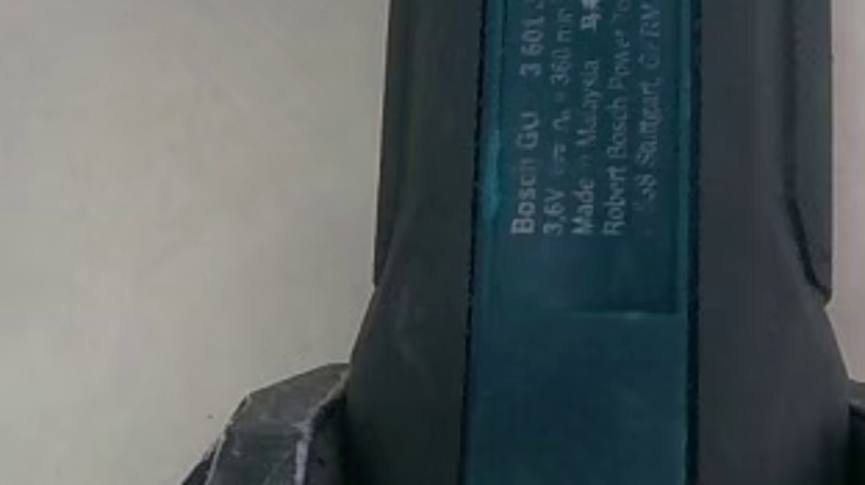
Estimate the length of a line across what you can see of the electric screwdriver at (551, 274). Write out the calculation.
True size ≈ 3.3 cm
Endpoints: (376, 277), (831, 270)
Apparent size = √((831 - 376)² + (277 - 270)²) = 455 px
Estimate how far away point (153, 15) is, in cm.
10.9
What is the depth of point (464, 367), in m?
0.07
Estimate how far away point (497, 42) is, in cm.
7.7
